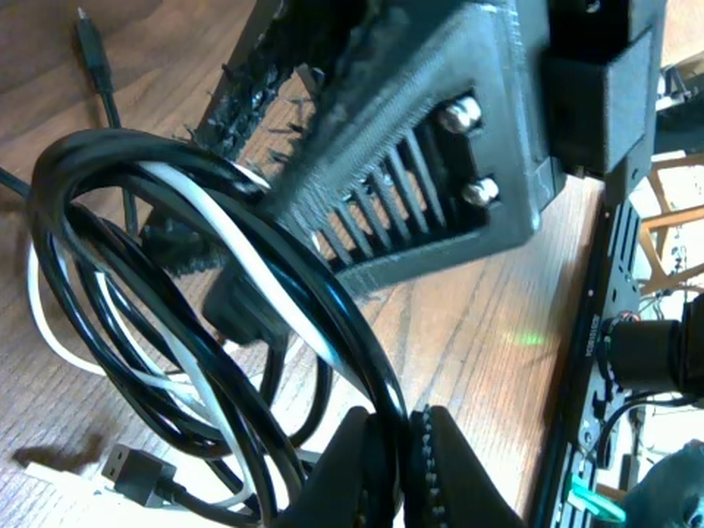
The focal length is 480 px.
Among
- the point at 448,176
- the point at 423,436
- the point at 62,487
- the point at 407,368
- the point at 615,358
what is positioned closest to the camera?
the point at 423,436

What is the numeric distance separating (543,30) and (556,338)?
0.382 meters

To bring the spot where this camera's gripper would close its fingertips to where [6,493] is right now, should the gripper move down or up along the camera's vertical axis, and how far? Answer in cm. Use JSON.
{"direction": "down", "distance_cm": 4.9}

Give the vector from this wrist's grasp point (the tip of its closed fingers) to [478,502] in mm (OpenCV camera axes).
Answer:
(7, -4, -37)

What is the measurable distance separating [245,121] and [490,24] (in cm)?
5.9

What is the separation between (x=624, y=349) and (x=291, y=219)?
398 millimetres

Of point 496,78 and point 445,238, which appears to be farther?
point 445,238

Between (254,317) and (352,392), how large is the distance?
0.194 m

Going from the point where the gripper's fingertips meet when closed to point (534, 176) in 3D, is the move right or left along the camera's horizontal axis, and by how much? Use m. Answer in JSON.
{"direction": "right", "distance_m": 0.034}

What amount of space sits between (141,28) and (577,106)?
0.220 meters

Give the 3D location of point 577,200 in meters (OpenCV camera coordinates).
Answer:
(0.241, -0.068, 0.487)

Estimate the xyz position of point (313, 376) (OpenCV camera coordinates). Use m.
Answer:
(-0.020, 0.062, 0.265)

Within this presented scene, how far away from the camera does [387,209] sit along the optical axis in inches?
4.26

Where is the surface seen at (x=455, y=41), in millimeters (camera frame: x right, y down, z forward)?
(19, -40, 83)

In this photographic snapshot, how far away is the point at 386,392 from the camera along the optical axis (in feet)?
0.283

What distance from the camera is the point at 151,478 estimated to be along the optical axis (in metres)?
0.184

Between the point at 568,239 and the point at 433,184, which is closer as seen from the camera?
the point at 433,184

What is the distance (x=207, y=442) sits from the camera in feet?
0.469

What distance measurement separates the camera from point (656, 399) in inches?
15.59

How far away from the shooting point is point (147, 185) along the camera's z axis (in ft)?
0.324

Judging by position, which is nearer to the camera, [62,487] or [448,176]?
[448,176]

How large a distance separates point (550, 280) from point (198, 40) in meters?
0.345

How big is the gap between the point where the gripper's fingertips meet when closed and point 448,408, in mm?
247

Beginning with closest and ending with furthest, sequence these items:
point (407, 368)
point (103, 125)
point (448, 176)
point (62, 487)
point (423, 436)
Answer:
point (423, 436) < point (448, 176) < point (62, 487) < point (103, 125) < point (407, 368)

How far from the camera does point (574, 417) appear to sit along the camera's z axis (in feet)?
1.273

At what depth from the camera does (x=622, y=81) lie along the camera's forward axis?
0.287 feet

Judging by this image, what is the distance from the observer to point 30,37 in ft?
0.686
